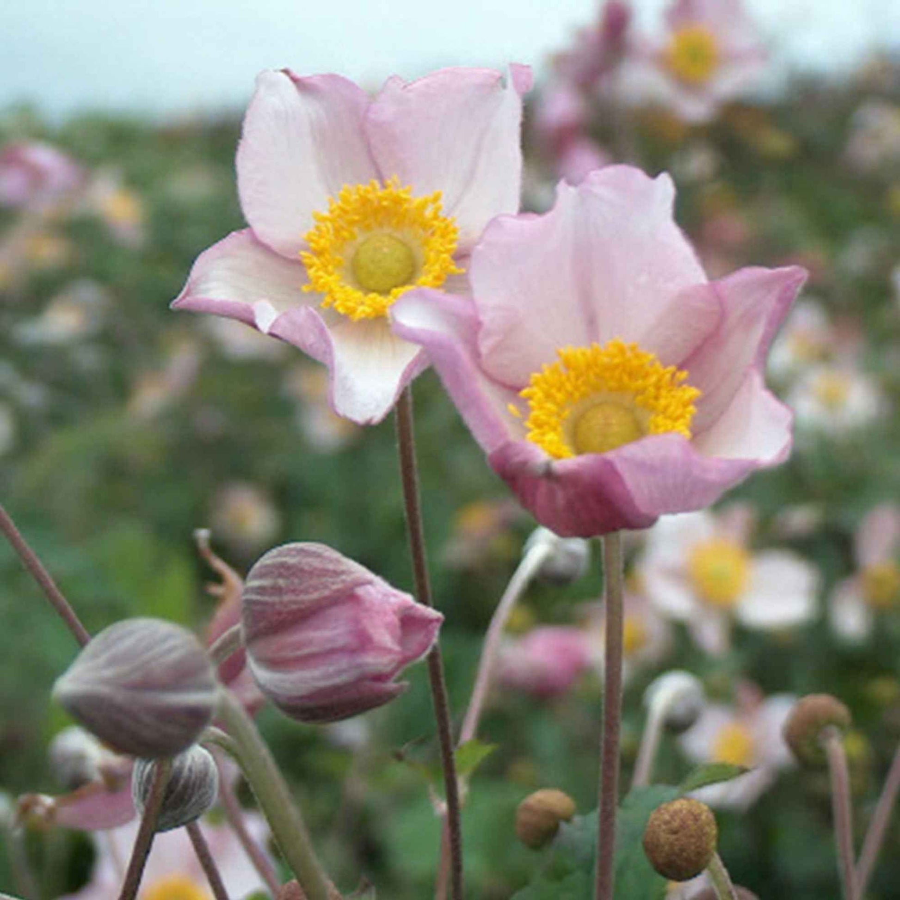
Let's figure out how wide the pink anemone flower at pixel <607, 356> is. (in centimeters) Just the number.
5
How wide must the gripper open to fit around the pink petal at pixel <299, 153> (centimeters)? Just the number.
2
Measured side to side, is the white flower in background at pixel <724, 578> larger than 2 cm?
Yes
Estimate the distance between the camera and the pink petal at pixel <299, 153>. (in centimeters) Just the number.
29
Is the pink and white bud at pixel <329, 633> nearer to the camera than the white flower in background at pixel <724, 578>, or the other way round?
pink and white bud
What distance is the yellow stamen ring at pixel <605, 399> from the camera at (centimeters)? Just the number.
26
How far off is the pink and white bud at pixel <329, 633> from the pink anemone flower at pixel <607, 356> (centimeters)? Just the number.
6
Ignore everything else; how wide is the pink and white bud at pixel <329, 633> (centimeters)? Just the number.
2
